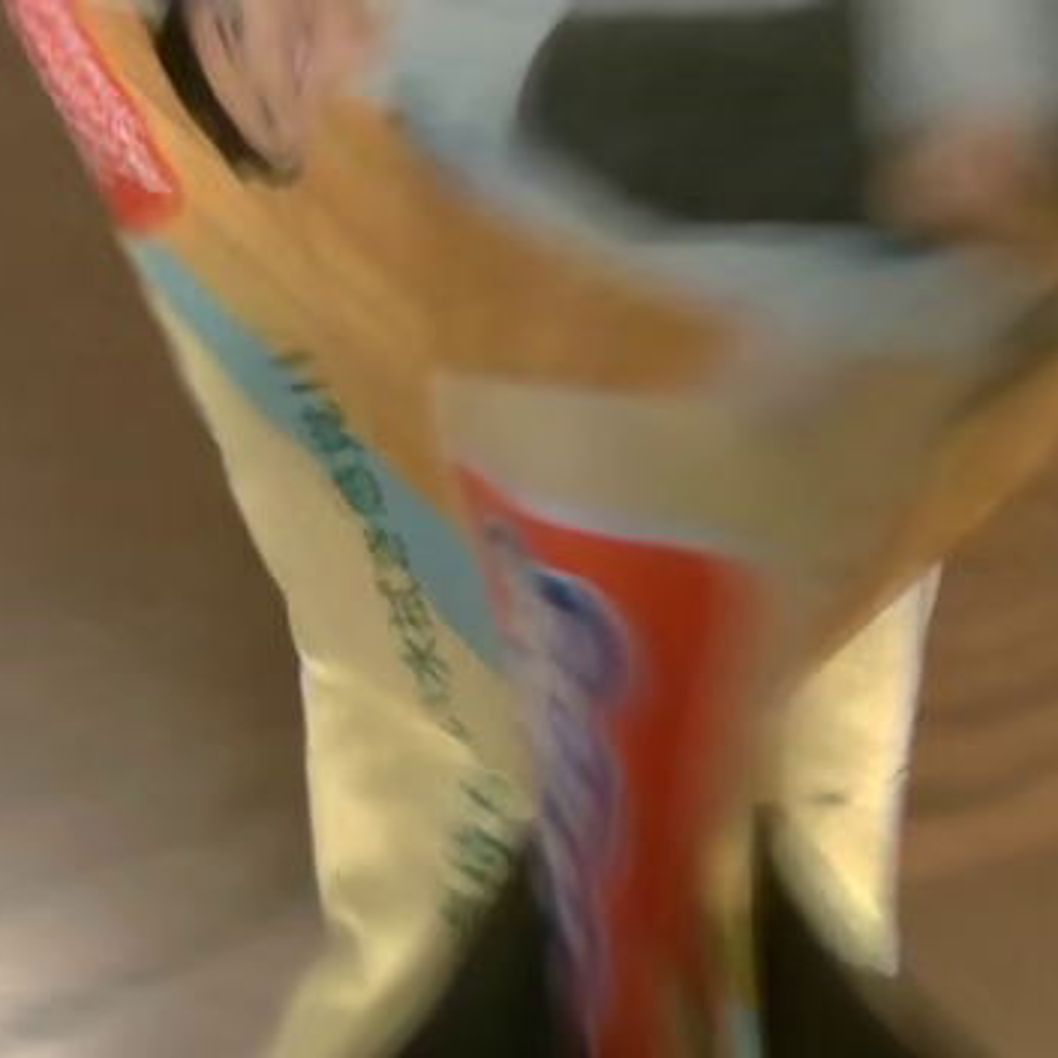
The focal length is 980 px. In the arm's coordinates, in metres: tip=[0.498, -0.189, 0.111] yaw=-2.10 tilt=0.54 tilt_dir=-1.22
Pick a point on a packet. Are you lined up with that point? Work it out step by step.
Packet: at (798, 350)
Spot straight below the gripper: (420, 693)
Offset right in the picture ≈ 0.083 m
Offset up in the picture ≈ 0.075 m
Picture right, in the arm's axes = (cos(yaw), sin(yaw)) = (cos(-2.10), sin(-2.10)) = (-0.505, -0.863)
Picture up, in the arm's axes = (-sin(yaw), cos(yaw)) = (0.863, -0.505)
Move = offset right × picture right + offset up × picture up = 0.083 × (-0.505, -0.863) + 0.075 × (0.863, -0.505) = (0.023, -0.110) m
New position = tip + move = (0.498, -0.189) + (0.023, -0.110) = (0.521, -0.299) m
Distance to move = √(0.023² + (-0.110)²) = 0.112 m
Lined up (within 0.02 m)? 0.112 ≥ 0.02, so no
